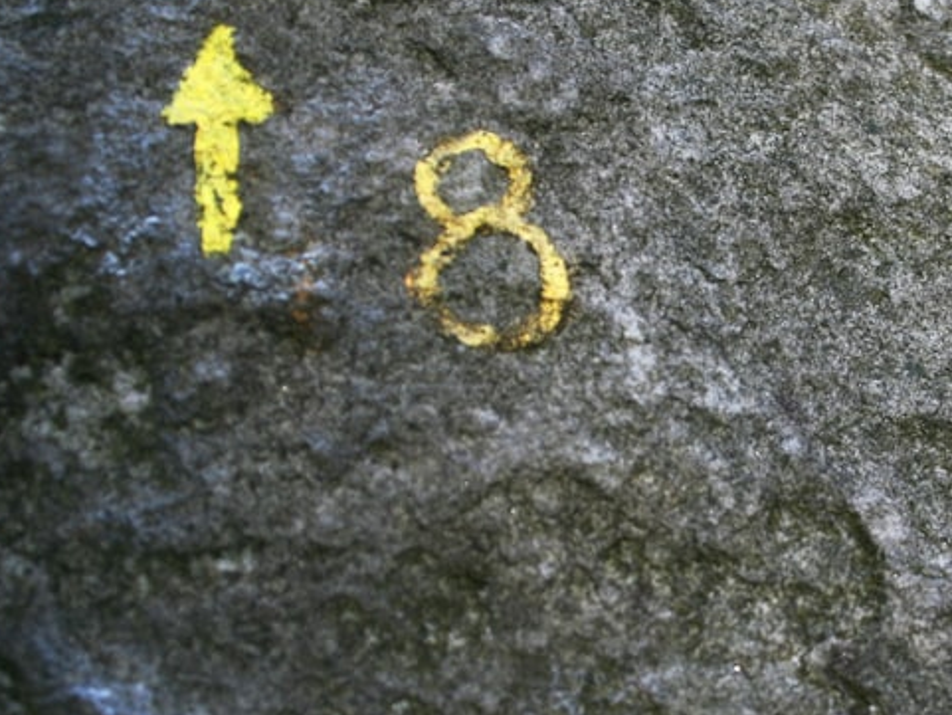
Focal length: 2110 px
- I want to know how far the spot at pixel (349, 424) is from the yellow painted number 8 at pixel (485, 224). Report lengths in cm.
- It's about 10.9cm.
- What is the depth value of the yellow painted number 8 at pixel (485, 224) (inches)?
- Roughly 36.5in.
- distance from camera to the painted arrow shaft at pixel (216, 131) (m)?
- That's 0.908m.
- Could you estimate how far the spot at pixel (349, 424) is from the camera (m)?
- Depth: 0.890m.
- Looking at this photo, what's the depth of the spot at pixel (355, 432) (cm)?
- 89.0cm, roughly.
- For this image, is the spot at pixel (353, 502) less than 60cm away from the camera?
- No
